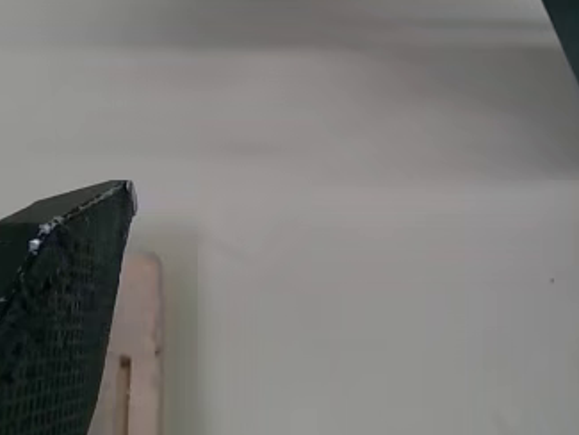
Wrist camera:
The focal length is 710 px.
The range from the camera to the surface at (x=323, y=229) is 20.2 cm.
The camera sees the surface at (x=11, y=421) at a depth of 6.6 cm.
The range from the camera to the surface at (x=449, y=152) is 22.3 cm.
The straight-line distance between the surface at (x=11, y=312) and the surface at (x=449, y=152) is 17.7 cm.
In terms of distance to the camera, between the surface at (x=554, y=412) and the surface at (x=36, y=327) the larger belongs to the surface at (x=554, y=412).
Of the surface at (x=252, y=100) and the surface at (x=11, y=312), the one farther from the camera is the surface at (x=252, y=100).
